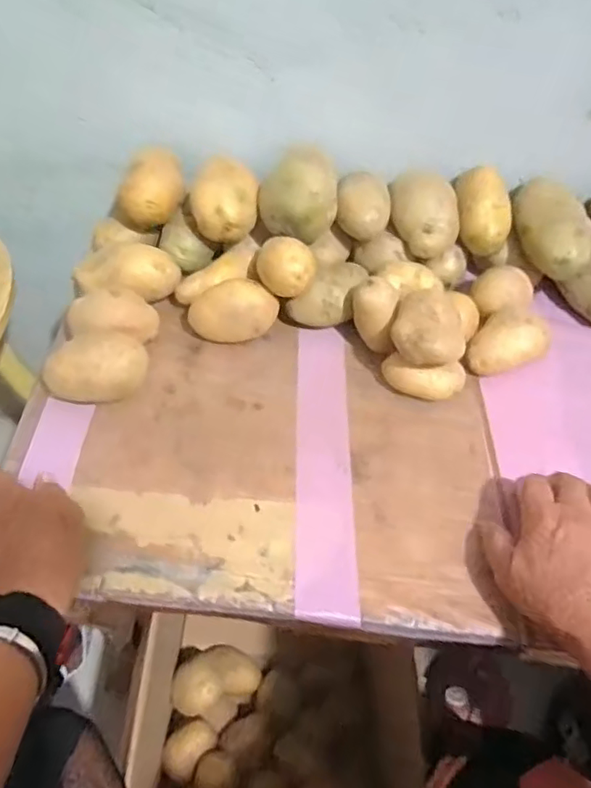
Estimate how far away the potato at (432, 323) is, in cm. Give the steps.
Edge pixels: (427, 289), (427, 367)
Actual size ≈ 6.8 cm
Apparent size = 367 - 289 = 78 px
Focal length ≈ 580 px
Distance = focal length * actual size / apparent size = 580 * 6.8 / 78 = 50.6 cm
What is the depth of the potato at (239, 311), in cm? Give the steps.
Edge pixels: (187, 311), (279, 311)
Actual size ≈ 9.1 cm
Apparent size = 279 - 187 = 92 px
Distance = focal length * actual size / apparent size = 580 * 9.1 / 92 = 57.4 cm
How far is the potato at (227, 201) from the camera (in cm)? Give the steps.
Edge pixels: (223, 157), (223, 246)
Actual size ≈ 9.4 cm
Apparent size = 246 - 157 = 89 px
Distance = focal length * actual size / apparent size = 580 * 9.4 / 89 = 61.3 cm
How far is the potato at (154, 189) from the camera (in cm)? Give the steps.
Edge pixels: (149, 148), (149, 231)
Actual size ≈ 8.8 cm
Apparent size = 231 - 148 = 83 px
Distance = focal length * actual size / apparent size = 580 * 8.8 / 83 = 61.5 cm
